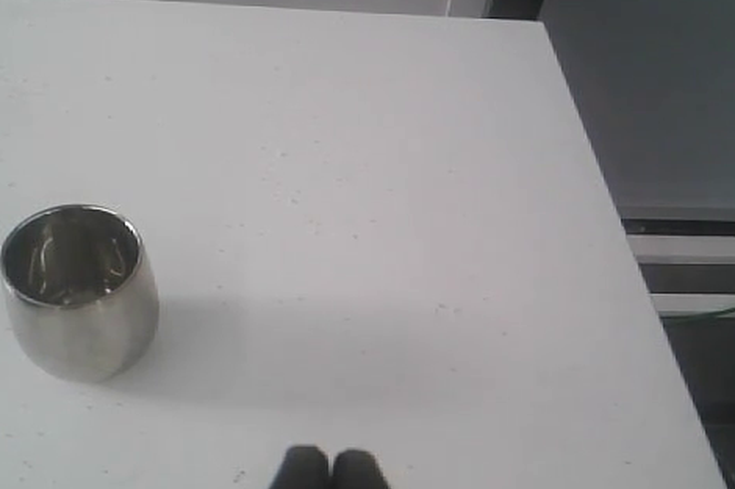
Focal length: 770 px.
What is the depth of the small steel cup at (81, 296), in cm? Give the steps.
Physical size ~ 9.1 cm
Edges: (55, 208), (105, 377)
Size in pixels = sqrt((105 - 55)**2 + (377 - 208)**2) = 176 px
Distance from the camera = focal length * physical size / size in pixels = 770 * 9.1 / 176 = 39.8 cm
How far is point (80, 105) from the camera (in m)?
0.561
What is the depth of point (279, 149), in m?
0.550
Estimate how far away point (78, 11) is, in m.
0.631
